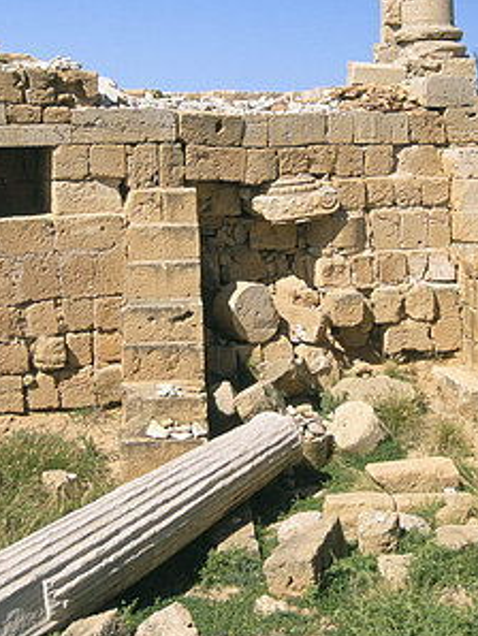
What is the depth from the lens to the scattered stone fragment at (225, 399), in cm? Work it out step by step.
Edges: (223, 380), (227, 418)
True size across the line of sight: about 31.2 cm
Size in pixels = sqrt((227 - 223)^2 + (418 - 380)^2) = 38 px
Focal length: about 920 px
Depth = focal length * true size / size in pixels = 920 * 31.2 / 38 = 755.4 cm
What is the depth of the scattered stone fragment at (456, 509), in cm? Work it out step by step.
Edges: (435, 514), (472, 514)
True size across the line of sight: about 25.1 cm
Size in pixels = 472 - 435 = 37 px
Depth = focal length * true size / size in pixels = 920 * 25.1 / 37 = 624.1 cm
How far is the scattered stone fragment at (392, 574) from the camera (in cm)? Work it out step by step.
Edges: (394, 553), (394, 591)
True size across the line of sight: about 22.5 cm
Size in pixels = 591 - 553 = 38 px
Depth = focal length * true size / size in pixels = 920 * 22.5 / 38 = 544.7 cm
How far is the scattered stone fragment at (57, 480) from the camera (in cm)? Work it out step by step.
Edges: (41, 481), (77, 481)
True size across the line of sight: about 26.4 cm
Size in pixels = 77 - 41 = 36 px
Depth = focal length * true size / size in pixels = 920 * 26.4 / 36 = 674.7 cm
